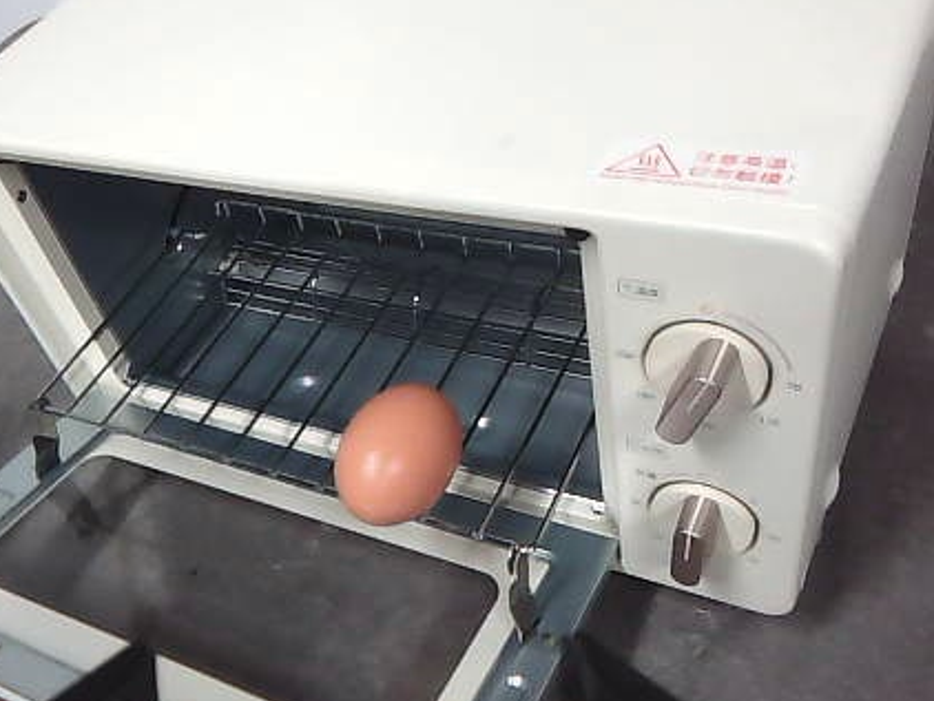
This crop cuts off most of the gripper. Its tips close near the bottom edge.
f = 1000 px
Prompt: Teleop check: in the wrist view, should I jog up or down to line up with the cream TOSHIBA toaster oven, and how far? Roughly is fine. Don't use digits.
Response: Up: four centimetres.

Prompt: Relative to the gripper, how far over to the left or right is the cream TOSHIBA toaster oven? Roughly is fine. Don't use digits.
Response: Right: six centimetres.

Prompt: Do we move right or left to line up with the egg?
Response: Right.

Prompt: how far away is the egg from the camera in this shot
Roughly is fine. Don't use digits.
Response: Thirty-five centimetres.

